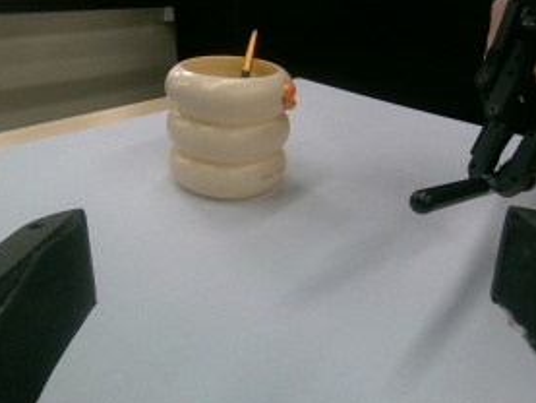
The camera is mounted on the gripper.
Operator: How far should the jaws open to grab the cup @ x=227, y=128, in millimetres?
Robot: ~96 millimetres
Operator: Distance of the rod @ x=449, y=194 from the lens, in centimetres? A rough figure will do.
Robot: ~21 centimetres
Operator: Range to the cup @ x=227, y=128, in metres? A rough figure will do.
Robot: ~0.32 metres
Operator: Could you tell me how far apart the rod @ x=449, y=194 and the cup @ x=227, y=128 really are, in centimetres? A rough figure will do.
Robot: ~17 centimetres
